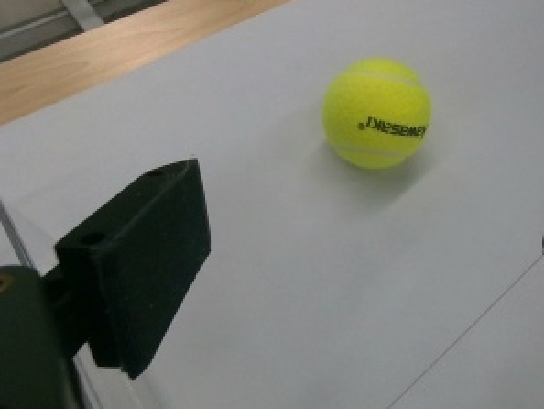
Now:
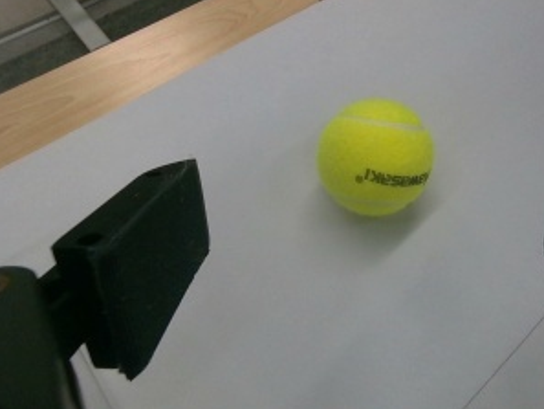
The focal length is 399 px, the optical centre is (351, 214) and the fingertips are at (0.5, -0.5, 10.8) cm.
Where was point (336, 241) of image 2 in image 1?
[337, 192]
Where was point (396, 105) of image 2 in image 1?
[397, 62]
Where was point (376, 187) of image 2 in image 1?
[377, 135]
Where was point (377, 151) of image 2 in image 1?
[379, 100]
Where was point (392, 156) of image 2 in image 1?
[393, 106]
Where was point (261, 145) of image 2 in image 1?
[267, 108]
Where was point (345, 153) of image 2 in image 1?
[349, 102]
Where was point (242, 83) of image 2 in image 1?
[252, 52]
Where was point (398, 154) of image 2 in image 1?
[398, 104]
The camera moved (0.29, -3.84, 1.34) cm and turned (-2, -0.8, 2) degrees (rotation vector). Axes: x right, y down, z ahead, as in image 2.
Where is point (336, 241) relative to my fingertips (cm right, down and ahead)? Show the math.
In image 1: (337, 192)
Lens distortion: small
With the camera's turn undone = (337, 192) rotated by (2, 0.8, -2) degrees = (342, 178)
Shift in y = 178 - 241 = -63 px
Pixels from centre = 178 - 214 = -36 px
Depth = (focal length × move down - pixels from centre × move ahead) / shift = (399 × (-3.84) - (-36) × 1.34) / (-63) = (-1532.16 - (-48.24)) / (-63) = -1483.92 / (-63) = 23.6 cm
Right of the camera = (x - centre x) × depth / focal length = (336 - 351) × 23.6 / 399 = -0.9 cm
Down from the camera = (y - centre y) × depth / focal length = (241 - 214) × 23.6 / 399 = 1.6 cm
From the fingertips = (right, down, depth) - fingertips = (-0.9, 1.6, 23.6) - (0.5, -0.5, 10.8) = (-1.4, 2.1, 12.8) cm
Between the fingers? no
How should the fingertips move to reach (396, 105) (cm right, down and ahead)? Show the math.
In image 1: (397, 62)
Lens distortion: small
With the camera's turn undone = (397, 62) rotated by (2, 0.8, -2) degrees = (398, 44)
Shift in y = 44 - 105 = -61 px
Pixels from centre = 44 - 214 = -170 px
Depth = (focal length × move down - pixels from centre × move ahead) / shift = (399 × (-3.84) - (-170) × 1.34) / (-61) = (-1532.16 - (-227.8)) / (-61) = -1304.36 / (-61) = 21.4 cm
Right of the camera = (x - centre x) × depth / focal length = (396 - 351) × 21.4 / 399 = 2.4 cm
Down from the camera = (y - centre y) × depth / focal length = (105 - 214) × 21.4 / 399 = -5.8 cm
From the fingertips = (right, down, depth) - fingertips = (2.4, -5.8, 21.4) - (0.5, -0.5, 10.8) = (1.9, -5.3, 10.6) cm
Between the fingers? no
